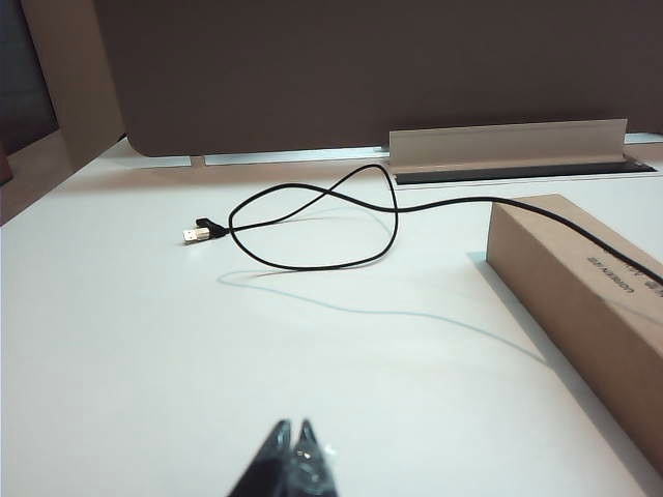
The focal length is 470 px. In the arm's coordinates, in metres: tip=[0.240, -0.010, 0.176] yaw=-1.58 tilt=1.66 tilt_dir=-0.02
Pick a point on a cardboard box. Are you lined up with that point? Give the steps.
Cardboard box: at (589, 289)
Going straight down, the gripper lands: below the image
Gap right in the image ≈ 0.165 m
Gap up in the image ≈ 0.200 m
Image right, in the arm's axes = (cos(yaw), sin(yaw)) = (cos(-1.58), sin(-1.58)) = (-0.009, -1.000)
Image up, in the arm's axes = (-sin(yaw), cos(yaw)) = (1.000, -0.009)
Move = gap right * image right + gap up * image up = 0.165 * (-0.009, -1.000) + 0.200 * (1.000, -0.009) = (0.199, -0.167) m
New position = tip + move = (0.240, -0.010) + (0.199, -0.167) = (0.439, -0.177) m
Distance to move = sqrt(0.199^2 + (-0.167)^2) = 0.260 m
Lined up (within 0.02 m)? 0.260 >= 0.02, so no
